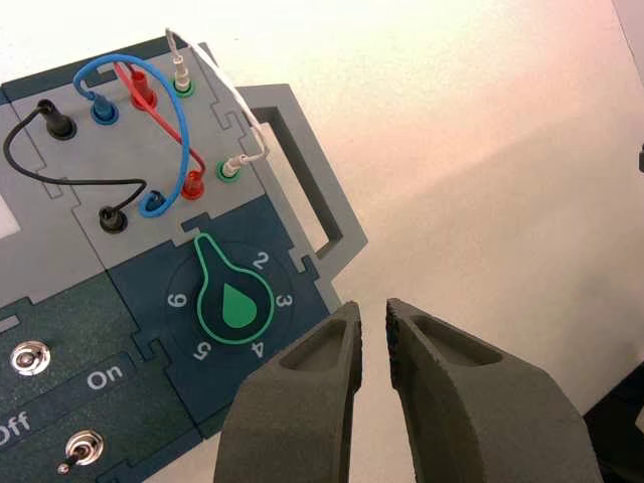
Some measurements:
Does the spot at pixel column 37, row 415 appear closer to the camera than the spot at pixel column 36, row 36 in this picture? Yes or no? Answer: Yes
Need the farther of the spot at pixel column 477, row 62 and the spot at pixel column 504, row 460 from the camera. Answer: The spot at pixel column 477, row 62, I'd say.
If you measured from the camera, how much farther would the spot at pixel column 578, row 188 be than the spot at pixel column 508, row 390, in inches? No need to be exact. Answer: That's about 16 in.
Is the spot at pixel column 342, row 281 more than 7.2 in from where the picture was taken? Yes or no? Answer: Yes
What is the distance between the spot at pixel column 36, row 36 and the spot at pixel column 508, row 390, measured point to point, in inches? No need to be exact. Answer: They're about 15 in apart.
